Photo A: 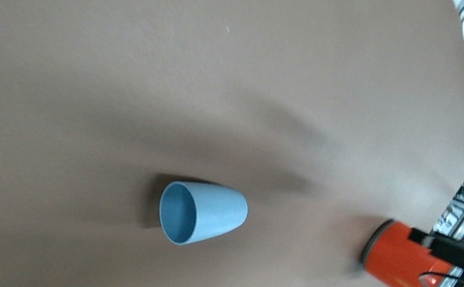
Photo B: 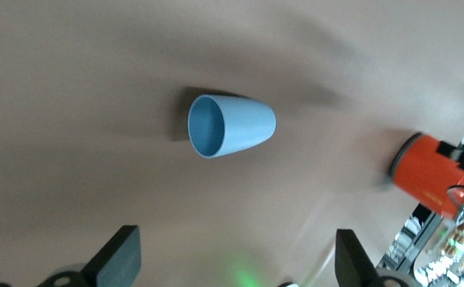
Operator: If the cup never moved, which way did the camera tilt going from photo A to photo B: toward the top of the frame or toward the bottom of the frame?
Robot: toward the bottom of the frame
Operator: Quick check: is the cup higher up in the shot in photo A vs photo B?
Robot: no
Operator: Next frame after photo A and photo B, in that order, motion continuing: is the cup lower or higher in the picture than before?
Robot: higher
